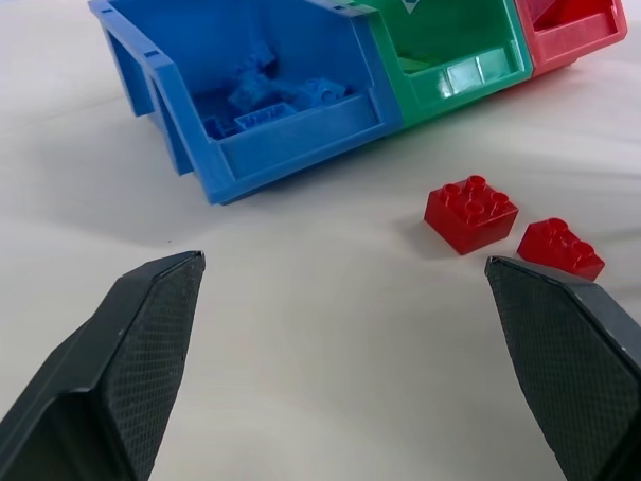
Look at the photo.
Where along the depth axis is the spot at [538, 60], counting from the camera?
That's 310 mm.
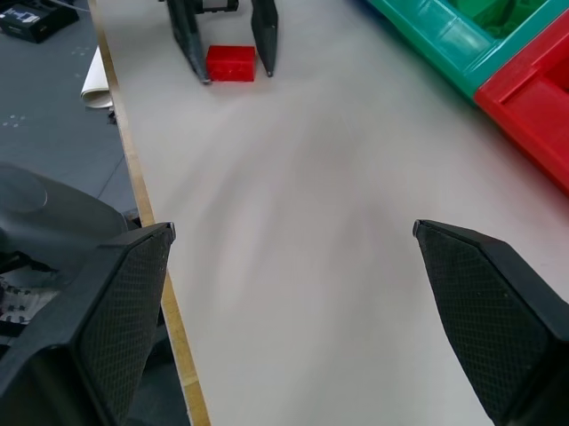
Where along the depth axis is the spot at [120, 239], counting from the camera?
That's 83 mm.
